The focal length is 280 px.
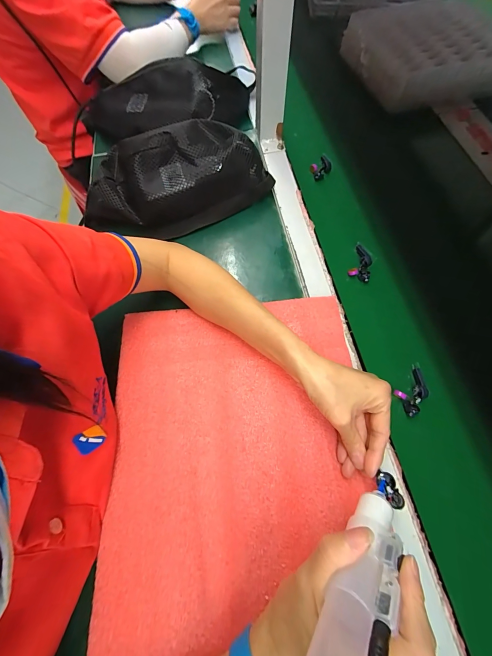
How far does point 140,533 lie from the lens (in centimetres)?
25.6

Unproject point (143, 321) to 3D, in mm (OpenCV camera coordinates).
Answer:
(-128, -8, 348)

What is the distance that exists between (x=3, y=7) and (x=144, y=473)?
842 millimetres

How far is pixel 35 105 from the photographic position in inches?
25.53

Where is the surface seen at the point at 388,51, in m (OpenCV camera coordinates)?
(0.283, -0.549, 0.553)

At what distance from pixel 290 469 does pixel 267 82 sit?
541mm

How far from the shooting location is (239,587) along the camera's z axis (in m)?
0.238

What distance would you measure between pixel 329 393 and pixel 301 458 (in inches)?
3.23

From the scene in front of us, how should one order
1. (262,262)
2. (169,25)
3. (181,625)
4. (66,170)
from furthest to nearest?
1. (66,170)
2. (169,25)
3. (262,262)
4. (181,625)

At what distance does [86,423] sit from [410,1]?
1.000 metres

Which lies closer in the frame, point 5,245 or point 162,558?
point 5,245

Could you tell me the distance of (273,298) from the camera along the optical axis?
366 millimetres

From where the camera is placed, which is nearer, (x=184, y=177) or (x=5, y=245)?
(x=5, y=245)

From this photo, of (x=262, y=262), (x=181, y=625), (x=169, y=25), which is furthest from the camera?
(x=169, y=25)

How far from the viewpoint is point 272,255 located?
0.395 m

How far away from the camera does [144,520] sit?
260 mm

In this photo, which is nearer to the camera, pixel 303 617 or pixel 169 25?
pixel 303 617

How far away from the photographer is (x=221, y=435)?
11.41 inches

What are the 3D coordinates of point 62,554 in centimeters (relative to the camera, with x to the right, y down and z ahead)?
(-14.3, 17.6, 21.6)

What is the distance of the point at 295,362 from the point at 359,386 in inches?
2.35

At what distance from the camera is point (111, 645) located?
227mm

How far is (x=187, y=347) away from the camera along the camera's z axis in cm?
33.2

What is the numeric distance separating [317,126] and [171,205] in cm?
35.6
